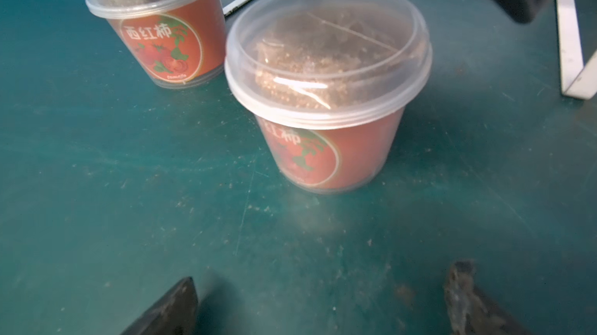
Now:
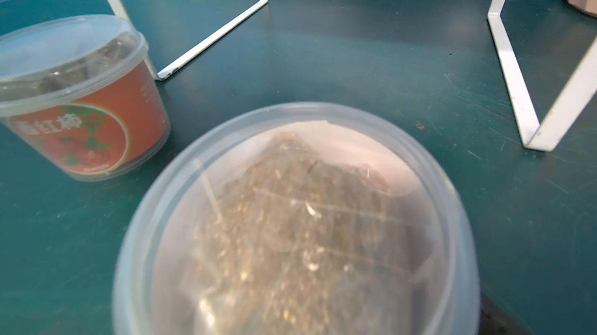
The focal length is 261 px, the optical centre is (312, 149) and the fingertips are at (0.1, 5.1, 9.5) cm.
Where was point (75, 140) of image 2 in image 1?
[165, 48]
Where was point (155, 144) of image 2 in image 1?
[219, 65]
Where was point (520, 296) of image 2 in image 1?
[525, 204]
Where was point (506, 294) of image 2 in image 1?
[513, 202]
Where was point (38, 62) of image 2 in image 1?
out of view
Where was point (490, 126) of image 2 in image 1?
[532, 74]
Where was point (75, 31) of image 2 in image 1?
out of view
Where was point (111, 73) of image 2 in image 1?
out of view
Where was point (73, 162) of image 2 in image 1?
[160, 68]
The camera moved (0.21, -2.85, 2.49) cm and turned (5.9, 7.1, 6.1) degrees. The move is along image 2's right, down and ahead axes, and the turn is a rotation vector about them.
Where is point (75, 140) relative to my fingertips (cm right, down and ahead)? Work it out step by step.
Same point in image 1: (165, 48)
Lens distortion: small, but non-square pixels can throw off triangulation
Estimated depth ~ 13.7 cm
Right of the camera = (x - centre x) * depth / focal length = (75 - 312) * 13.7 / 261 = -12.4 cm
Down from the camera = (y - centre y) * depth / focal length = (140 - 149) * 13.7 / 261 = -0.5 cm
Offset = (right, down, depth) - fingertips = (-12.4, -0.5, 13.7) - (0.1, 5.1, 9.5) = (-12.5, -5.6, 4.2) cm
Is that point where the fingertips would close? no
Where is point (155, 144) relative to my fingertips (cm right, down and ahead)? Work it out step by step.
Same point in image 1: (219, 65)
Lens distortion: small, but non-square pixels can throw off triangulation
Estimated depth ~ 17.0 cm
Right of the camera = (x - centre x) * depth / focal length = (155 - 312) * 17.0 / 261 = -10.2 cm
Down from the camera = (y - centre y) * depth / focal length = (144 - 149) * 17.0 / 261 = -0.3 cm
Offset = (right, down, depth) - fingertips = (-10.2, -0.3, 17.0) - (0.1, 5.1, 9.5) = (-10.3, -5.4, 7.5) cm
Is that point where the fingertips would close? no
